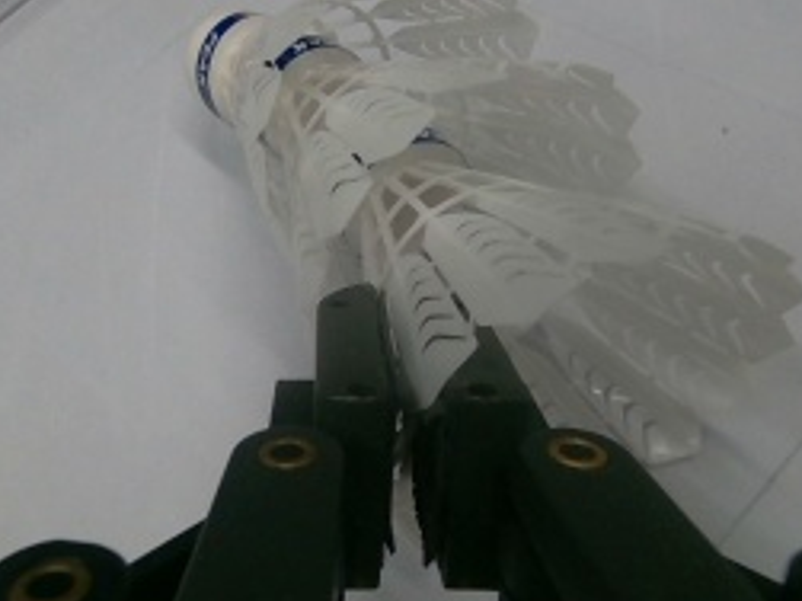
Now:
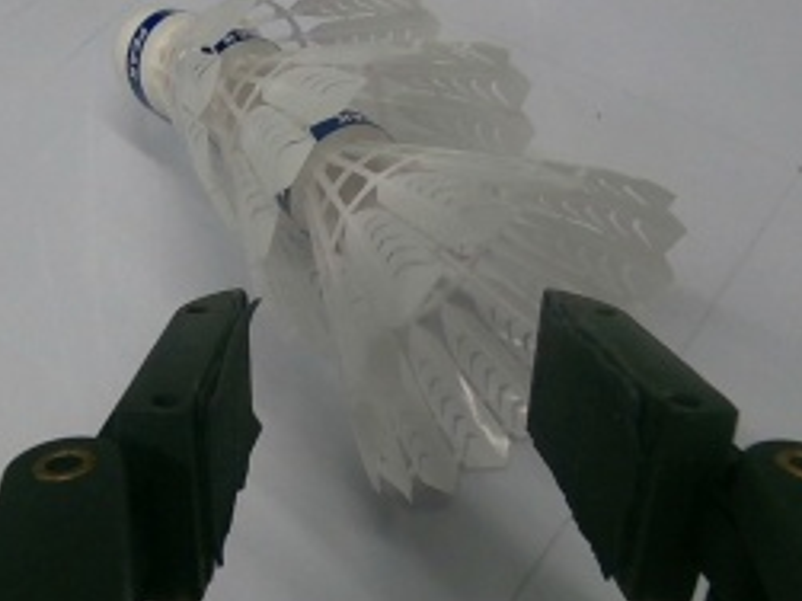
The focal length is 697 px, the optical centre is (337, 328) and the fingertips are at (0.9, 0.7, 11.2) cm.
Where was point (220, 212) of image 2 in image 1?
[276, 239]
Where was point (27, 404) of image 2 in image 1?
[71, 424]
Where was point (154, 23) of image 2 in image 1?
[226, 28]
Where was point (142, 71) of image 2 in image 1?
[211, 79]
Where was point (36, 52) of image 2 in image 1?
[116, 56]
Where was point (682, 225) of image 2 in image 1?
out of view
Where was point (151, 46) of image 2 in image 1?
[222, 52]
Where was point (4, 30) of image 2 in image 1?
[89, 33]
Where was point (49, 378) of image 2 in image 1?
[97, 398]
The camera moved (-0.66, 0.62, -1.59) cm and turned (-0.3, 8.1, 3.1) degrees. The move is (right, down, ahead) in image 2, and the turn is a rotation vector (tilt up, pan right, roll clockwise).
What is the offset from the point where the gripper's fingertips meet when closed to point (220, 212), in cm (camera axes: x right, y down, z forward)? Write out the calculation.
Match in image 1: (276, 239)
Lens distortion: small
Corrected for the turn = (276, 239) rotated by (0.3, -8.1, -3.1) degrees = (170, 239)
Shift in x = 170 - 220 = -50 px
Pixels from centre = 170 - 337 = -167 px
Depth = (focal length * move right - pixels from centre * move ahead) / shift = (697 * (-0.66) - (-167) * (-1.59)) / (-50) = (-460.02 - 265.53) / (-50) = -725.55 / (-50) = 14.5 cm
Right of the camera = (x - centre x) * depth / focal length = (220 - 337) * 14.5 / 697 = -2.4 cm
Down from the camera = (y - centre y) * depth / focal length = (212 - 328) * 14.5 / 697 = -2.4 cm
Offset = (right, down, depth) - fingertips = (-2.4, -2.4, 14.5) - (0.9, 0.7, 11.2) = (-3.3, -3.1, 3.3) cm
Would closing now pinch that exact spot? no
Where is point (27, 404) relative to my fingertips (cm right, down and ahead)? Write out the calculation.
Match in image 1: (71, 424)
Lens distortion: small
Corrected for the turn = (71, 424) rotated by (0.3, -8.1, -3.1) degrees = (-43, 445)
Shift in x = -43 - 27 = -70 px
Pixels from centre = -43 - 337 = -380 px
Depth = (focal length * move right - pixels from centre * move ahead) / shift = (697 * (-0.66) - (-380) * (-1.59)) / (-70) = (-460.02 - 604.2) / (-70) = -1064.22 / (-70) = 15.2 cm
Right of the camera = (x - centre x) * depth / focal length = (27 - 337) * 15.2 / 697 = -6.8 cm
Down from the camera = (y - centre y) * depth / focal length = (404 - 328) * 15.2 / 697 = 1.7 cm
Offset = (right, down, depth) - fingertips = (-6.8, 1.7, 15.2) - (0.9, 0.7, 11.2) = (-7.7, 1.0, 4.0) cm
Would closing now pinch that exact spot? no
